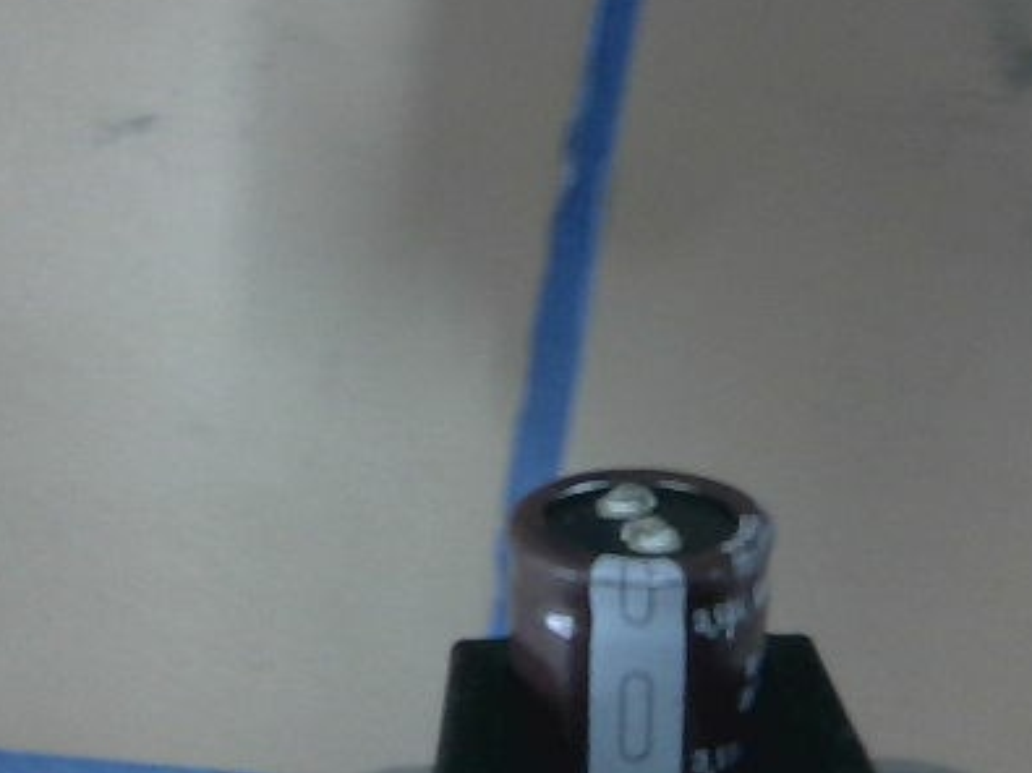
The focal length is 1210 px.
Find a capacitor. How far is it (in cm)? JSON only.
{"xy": [636, 562], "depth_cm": 12.4}
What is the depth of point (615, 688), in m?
0.125
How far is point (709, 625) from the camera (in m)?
0.124
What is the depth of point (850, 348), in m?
0.243
